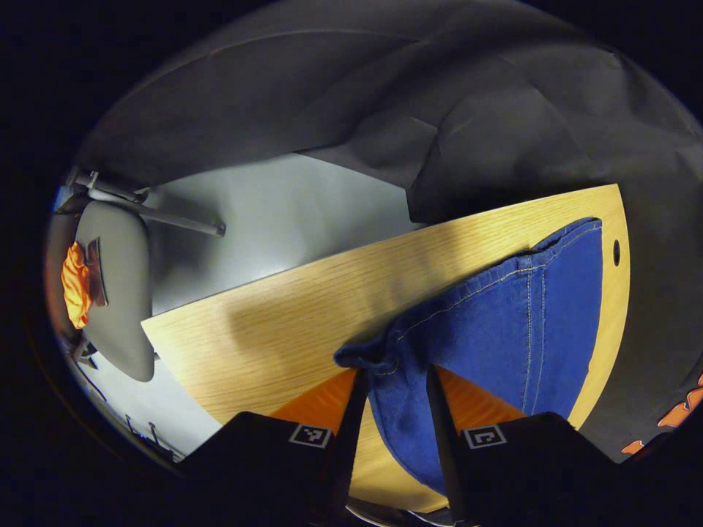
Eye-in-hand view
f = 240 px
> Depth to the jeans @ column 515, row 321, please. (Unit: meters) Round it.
0.17m
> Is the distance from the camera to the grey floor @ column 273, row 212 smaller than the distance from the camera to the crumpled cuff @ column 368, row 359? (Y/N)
N
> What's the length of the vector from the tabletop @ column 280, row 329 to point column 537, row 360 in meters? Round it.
0.26m
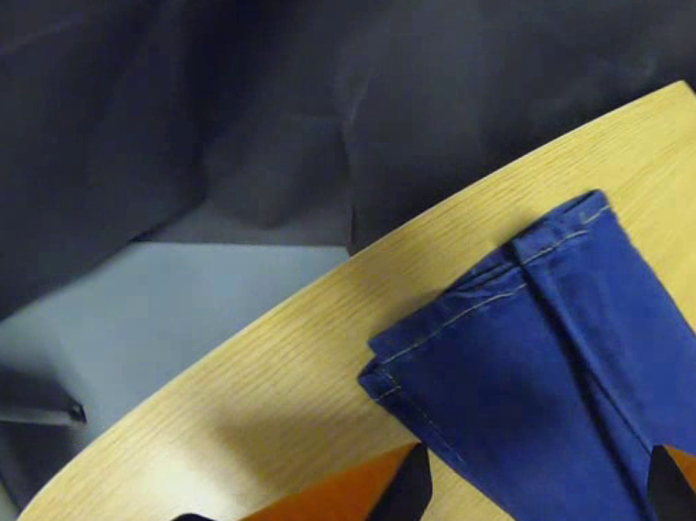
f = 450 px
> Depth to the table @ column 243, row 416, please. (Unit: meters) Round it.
0.19m
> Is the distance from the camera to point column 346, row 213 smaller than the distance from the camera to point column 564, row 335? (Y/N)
N
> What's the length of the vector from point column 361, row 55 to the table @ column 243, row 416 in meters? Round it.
0.53m
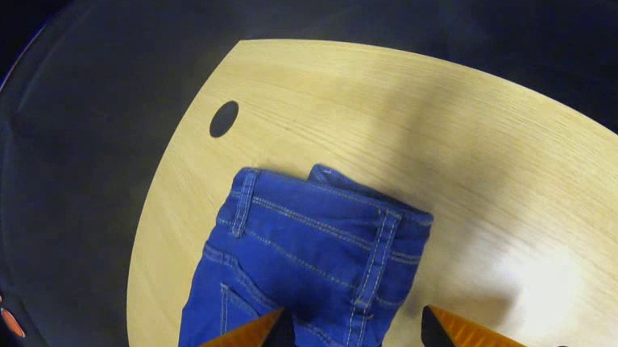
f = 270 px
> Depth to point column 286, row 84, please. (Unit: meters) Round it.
0.28m
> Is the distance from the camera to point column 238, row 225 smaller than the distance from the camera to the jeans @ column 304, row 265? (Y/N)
N
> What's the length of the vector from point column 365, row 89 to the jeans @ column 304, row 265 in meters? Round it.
0.17m
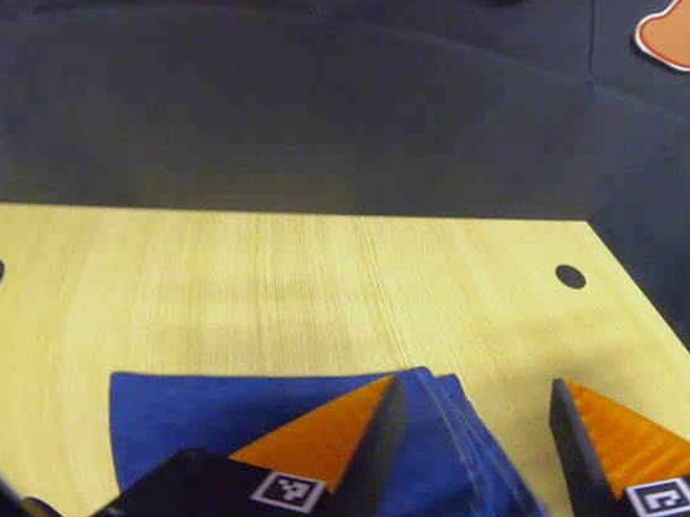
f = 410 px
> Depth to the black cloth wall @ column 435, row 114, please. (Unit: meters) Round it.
0.44m
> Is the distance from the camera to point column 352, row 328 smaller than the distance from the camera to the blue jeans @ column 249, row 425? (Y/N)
N
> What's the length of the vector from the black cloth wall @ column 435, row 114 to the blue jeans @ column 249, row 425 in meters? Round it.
0.44m
